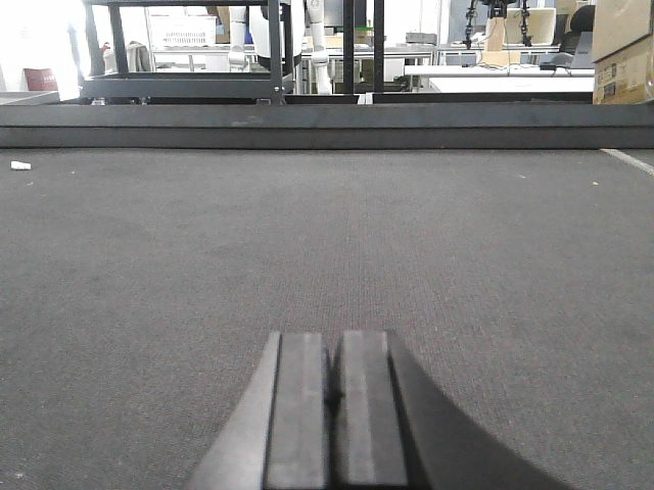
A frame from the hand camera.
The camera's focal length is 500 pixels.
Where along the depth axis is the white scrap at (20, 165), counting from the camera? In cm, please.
83.8 cm.

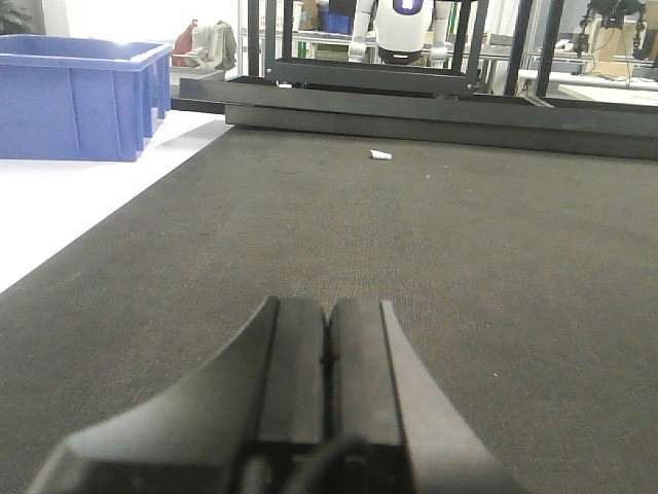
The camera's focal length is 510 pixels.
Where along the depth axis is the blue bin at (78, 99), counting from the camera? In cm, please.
79.9 cm.

